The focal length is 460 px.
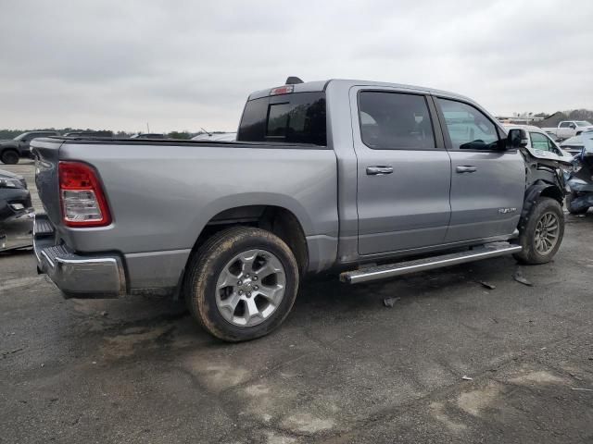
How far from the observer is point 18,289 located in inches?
179

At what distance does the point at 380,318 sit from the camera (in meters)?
3.91

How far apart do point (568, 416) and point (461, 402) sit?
0.55m

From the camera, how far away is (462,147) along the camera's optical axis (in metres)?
4.49

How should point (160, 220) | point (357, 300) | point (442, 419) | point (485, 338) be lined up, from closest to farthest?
1. point (442, 419)
2. point (160, 220)
3. point (485, 338)
4. point (357, 300)

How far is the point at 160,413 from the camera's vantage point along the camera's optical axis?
2533 millimetres

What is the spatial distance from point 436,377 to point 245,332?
1341 mm

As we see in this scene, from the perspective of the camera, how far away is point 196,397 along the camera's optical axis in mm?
2697

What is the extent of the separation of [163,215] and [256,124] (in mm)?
2044

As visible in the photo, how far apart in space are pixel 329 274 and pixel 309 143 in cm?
172

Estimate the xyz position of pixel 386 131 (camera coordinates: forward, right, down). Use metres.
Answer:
(4.00, 0.78, -0.78)

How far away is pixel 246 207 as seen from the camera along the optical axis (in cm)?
342

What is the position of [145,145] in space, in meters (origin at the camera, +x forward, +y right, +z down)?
(2.89, -0.94, -0.48)

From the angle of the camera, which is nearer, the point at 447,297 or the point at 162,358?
the point at 162,358

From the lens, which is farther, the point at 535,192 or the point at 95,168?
the point at 535,192

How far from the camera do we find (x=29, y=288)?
457 centimetres

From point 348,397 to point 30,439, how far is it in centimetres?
167

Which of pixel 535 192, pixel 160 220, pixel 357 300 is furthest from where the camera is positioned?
pixel 535 192

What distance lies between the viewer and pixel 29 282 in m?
4.75

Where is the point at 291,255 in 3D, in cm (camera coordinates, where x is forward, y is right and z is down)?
(347, -4, 25)

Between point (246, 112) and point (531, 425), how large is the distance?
376 centimetres

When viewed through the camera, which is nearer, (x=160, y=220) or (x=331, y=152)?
(x=160, y=220)

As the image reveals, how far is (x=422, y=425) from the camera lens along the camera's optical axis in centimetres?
243
